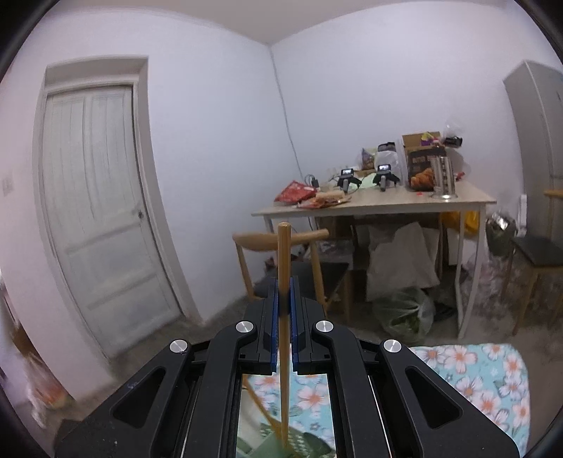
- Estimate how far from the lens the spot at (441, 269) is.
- It's roughly 1.28m from the lens.
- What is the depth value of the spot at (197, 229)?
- 1.46m, roughly.
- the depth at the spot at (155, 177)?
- Close to 1.21m.
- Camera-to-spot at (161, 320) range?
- The spot at (161, 320) sits about 1.40m away.
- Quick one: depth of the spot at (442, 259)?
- Somewhere near 1.35m.
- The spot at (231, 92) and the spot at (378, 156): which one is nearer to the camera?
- Should be the spot at (378, 156).
